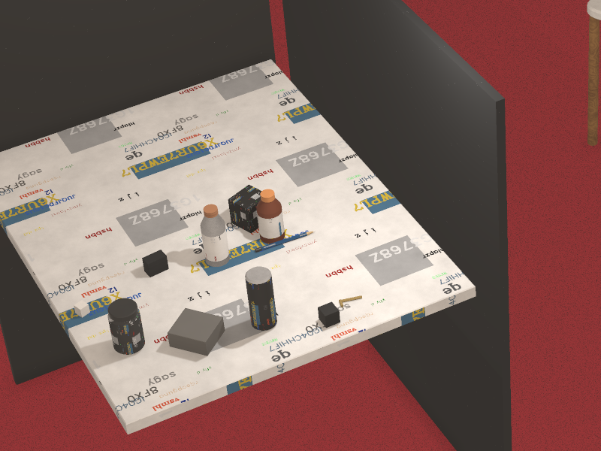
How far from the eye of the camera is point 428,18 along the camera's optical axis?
6.02 metres

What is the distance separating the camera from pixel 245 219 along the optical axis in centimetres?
413.1

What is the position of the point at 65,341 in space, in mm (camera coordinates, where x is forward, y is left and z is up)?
(4864, 594, -294)

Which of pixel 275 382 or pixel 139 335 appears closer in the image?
pixel 139 335

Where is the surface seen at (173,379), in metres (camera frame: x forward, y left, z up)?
(3.811, 0.253, -0.305)

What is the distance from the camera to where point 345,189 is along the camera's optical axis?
424.0 cm

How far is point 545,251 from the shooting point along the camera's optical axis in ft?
16.74

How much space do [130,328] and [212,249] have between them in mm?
303

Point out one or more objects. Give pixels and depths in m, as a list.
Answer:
- can [261,298]: 3.839 m
- block [82,308]: 3.967 m

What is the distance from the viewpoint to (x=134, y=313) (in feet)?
12.54

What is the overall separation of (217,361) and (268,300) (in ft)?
0.52

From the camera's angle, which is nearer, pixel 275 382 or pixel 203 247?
pixel 203 247

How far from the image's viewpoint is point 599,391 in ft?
15.35

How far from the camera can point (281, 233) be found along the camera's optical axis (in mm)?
4107

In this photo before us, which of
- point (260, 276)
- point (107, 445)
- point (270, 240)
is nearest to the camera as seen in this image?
point (260, 276)

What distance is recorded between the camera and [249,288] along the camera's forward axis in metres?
3.83

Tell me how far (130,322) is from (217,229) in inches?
12.23

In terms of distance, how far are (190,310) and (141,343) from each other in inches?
4.78
